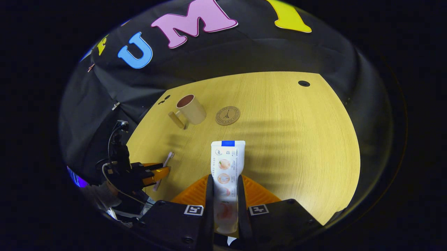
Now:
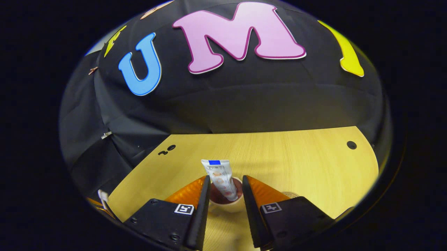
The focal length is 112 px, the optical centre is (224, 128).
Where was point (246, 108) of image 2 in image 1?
[208, 62]
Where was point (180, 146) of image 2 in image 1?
[174, 94]
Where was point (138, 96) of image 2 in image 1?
[138, 68]
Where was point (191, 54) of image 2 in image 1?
[167, 39]
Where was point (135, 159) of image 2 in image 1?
[141, 117]
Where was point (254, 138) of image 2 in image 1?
[219, 81]
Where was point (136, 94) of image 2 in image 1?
[136, 68]
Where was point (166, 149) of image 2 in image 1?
[163, 99]
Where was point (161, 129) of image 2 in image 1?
[158, 88]
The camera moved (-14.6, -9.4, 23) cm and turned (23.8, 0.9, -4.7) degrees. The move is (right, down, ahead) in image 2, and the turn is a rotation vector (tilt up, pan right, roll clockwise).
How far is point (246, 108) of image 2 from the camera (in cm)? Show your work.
Same point in image 1: (208, 62)
Lens distortion: too large to triangulate
Depth: about 39.4 cm
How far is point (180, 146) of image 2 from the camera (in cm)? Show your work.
Same point in image 1: (174, 94)
Lens distortion: too large to triangulate
Depth: about 52.6 cm
